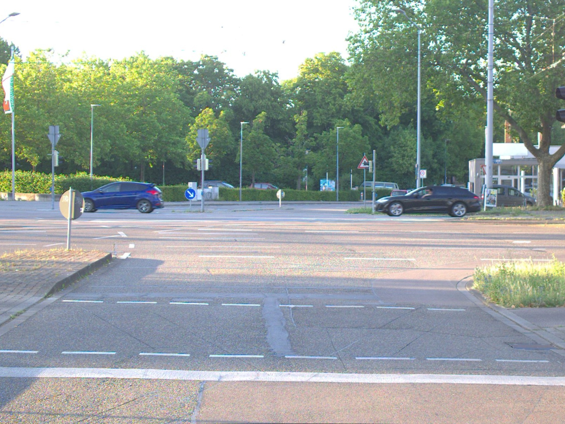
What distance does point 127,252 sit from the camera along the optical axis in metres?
26.0

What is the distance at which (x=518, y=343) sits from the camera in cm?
1305

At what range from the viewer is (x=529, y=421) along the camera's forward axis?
8.52m

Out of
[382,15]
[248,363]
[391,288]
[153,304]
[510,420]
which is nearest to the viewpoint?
[510,420]

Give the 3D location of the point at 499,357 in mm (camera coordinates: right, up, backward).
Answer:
(2146, -1427, -11941)

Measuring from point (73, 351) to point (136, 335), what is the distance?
1129 millimetres

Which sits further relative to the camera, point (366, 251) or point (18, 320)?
point (366, 251)

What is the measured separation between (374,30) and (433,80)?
7103mm

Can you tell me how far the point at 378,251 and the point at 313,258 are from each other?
296 centimetres

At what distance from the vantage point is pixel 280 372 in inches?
418

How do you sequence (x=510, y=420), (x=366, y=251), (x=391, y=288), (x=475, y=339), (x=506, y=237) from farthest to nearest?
1. (x=506, y=237)
2. (x=366, y=251)
3. (x=391, y=288)
4. (x=475, y=339)
5. (x=510, y=420)

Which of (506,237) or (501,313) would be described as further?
(506,237)

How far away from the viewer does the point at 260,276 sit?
807 inches

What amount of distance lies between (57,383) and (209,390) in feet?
3.94

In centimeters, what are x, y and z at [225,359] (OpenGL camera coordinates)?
(-54, -138, -1142)

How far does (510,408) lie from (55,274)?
35.8ft

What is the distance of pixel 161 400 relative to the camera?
29.8 feet

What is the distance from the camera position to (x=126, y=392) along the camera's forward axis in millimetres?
9297

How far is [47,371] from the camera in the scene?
33.6ft

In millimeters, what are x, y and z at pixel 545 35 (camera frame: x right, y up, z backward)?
(13714, 9131, -63121)

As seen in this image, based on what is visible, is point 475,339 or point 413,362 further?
point 475,339

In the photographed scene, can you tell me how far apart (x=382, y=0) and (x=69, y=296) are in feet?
180

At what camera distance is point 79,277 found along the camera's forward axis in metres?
18.2
